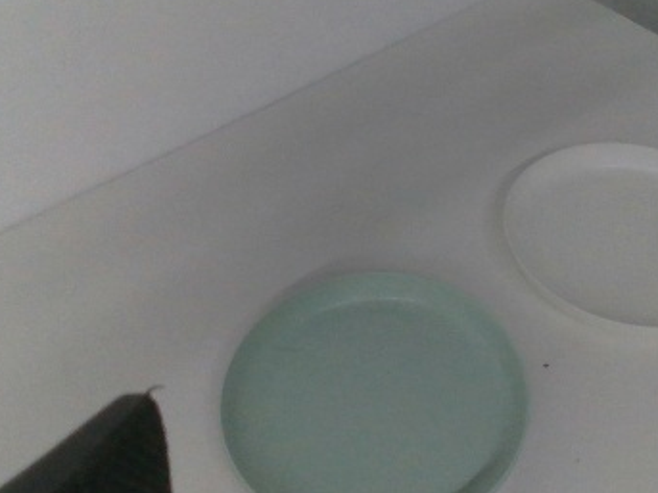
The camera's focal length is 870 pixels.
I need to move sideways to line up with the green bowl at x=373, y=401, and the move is 2.3 centimeters to the left.
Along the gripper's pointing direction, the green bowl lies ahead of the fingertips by 36.6 centimeters.
